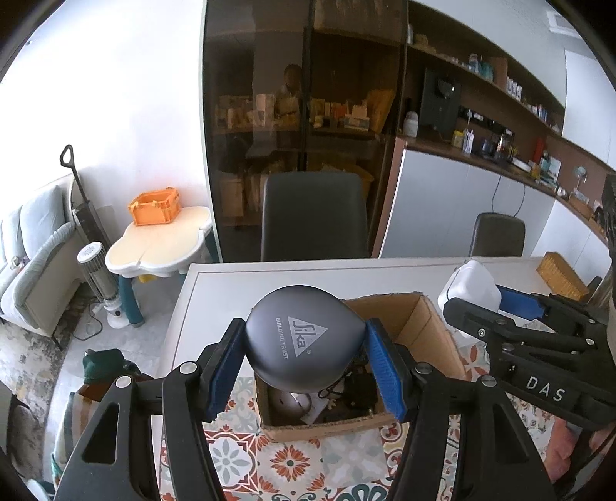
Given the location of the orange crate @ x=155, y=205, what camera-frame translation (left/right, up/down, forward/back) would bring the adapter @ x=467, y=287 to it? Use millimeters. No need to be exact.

920 mm left / 322 mm up / 961 mm forward.

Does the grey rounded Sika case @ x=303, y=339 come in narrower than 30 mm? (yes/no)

No.

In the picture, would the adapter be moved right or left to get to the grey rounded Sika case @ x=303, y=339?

Left.

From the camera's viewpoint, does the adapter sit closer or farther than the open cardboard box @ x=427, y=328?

Closer.

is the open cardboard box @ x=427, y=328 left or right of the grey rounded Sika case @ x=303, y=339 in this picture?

Right.

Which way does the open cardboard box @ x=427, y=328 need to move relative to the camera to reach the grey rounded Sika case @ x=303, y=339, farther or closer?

Closer.

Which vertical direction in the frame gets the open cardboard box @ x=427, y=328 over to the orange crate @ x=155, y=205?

Up.

